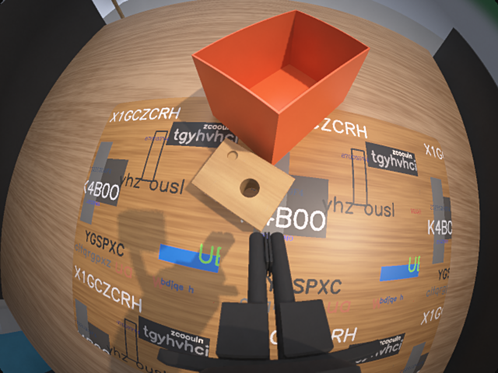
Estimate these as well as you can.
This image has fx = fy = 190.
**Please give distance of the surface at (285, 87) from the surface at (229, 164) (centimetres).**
15.6 cm

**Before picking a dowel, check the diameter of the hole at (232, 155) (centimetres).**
1.1 cm

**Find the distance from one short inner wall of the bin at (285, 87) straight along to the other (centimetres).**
15.4 cm

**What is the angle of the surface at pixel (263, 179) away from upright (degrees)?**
89°

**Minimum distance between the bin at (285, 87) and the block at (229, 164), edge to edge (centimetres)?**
0.8 cm

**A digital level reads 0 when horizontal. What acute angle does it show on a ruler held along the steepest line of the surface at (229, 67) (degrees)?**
90°

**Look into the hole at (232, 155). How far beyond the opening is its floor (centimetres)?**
0.4 cm

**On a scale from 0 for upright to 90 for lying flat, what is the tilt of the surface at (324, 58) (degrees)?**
0°

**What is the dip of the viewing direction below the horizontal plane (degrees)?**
74°

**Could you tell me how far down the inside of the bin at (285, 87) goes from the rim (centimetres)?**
10.1 cm

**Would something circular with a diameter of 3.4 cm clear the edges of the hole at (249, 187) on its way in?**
No

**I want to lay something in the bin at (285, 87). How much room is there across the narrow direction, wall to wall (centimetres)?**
10.5 cm

